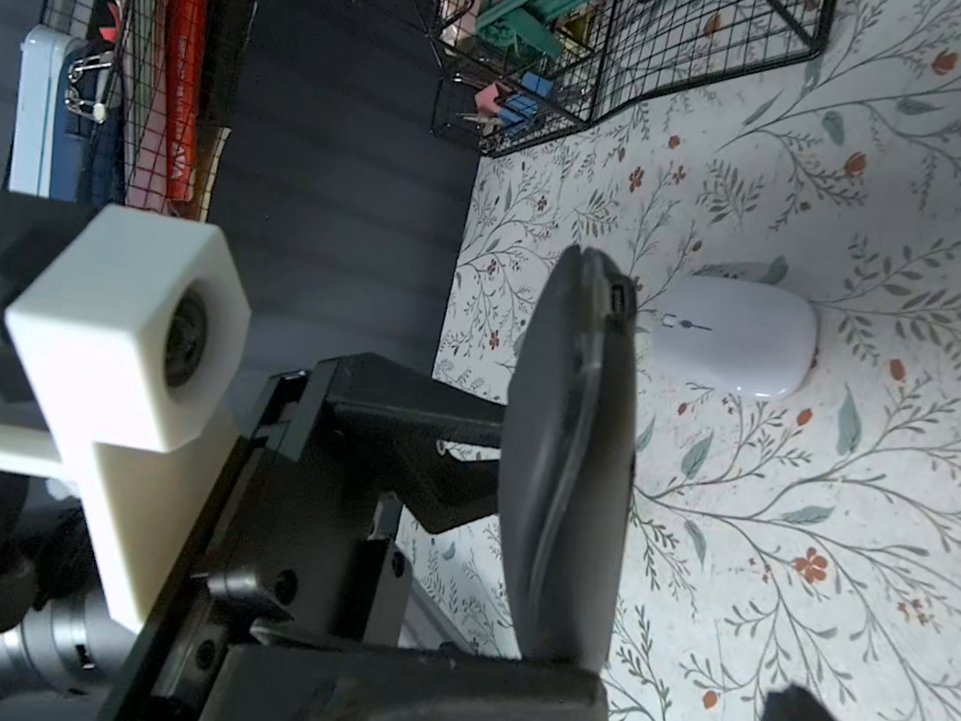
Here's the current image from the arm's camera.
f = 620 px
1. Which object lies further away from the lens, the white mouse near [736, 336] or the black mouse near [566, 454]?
That's the white mouse.
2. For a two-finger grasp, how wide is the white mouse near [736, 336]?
Close to 56 mm.
